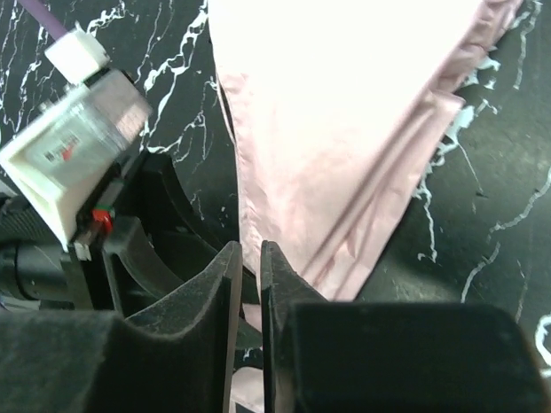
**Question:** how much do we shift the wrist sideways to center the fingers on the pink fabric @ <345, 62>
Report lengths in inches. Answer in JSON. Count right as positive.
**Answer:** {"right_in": 1.8}

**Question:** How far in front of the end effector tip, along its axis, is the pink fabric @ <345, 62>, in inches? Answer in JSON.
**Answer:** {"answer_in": 3.5}

